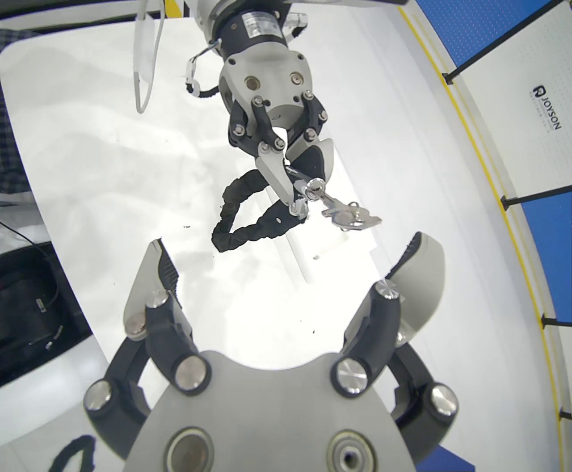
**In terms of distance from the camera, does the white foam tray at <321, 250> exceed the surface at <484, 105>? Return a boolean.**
False

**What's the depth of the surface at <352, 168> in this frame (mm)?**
1391 mm.

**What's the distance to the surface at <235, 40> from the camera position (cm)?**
16.5 cm.

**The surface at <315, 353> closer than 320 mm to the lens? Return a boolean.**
False

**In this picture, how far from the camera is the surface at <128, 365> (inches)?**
2.8 in.

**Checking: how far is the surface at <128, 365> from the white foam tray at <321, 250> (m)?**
0.448 m.

